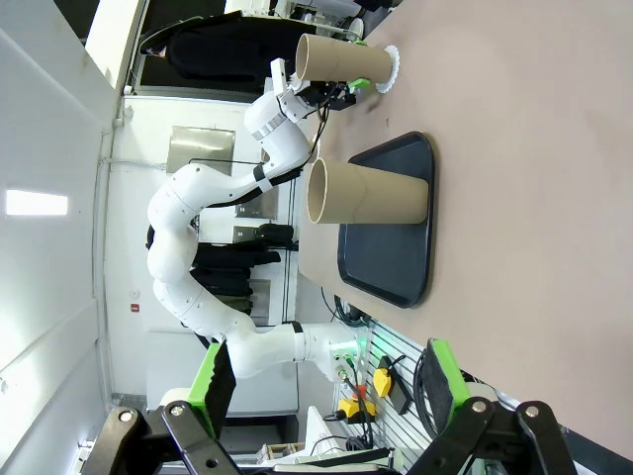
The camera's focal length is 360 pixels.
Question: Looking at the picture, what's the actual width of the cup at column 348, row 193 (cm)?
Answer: 7.2 cm

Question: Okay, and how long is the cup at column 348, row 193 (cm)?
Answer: 17.0 cm

